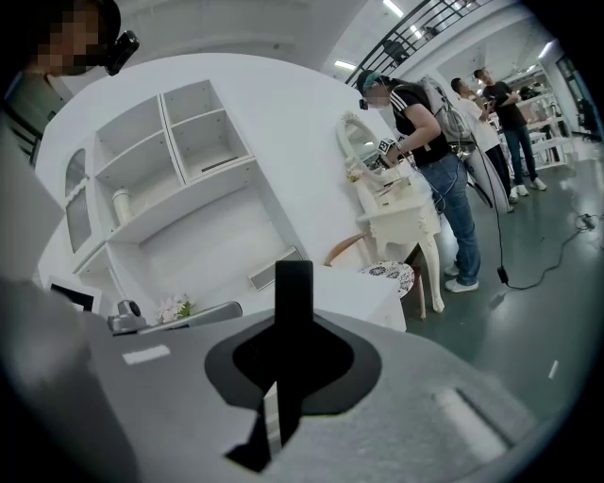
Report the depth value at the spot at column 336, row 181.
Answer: 950 mm
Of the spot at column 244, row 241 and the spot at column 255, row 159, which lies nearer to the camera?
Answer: the spot at column 255, row 159
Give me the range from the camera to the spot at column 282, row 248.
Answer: 786 mm
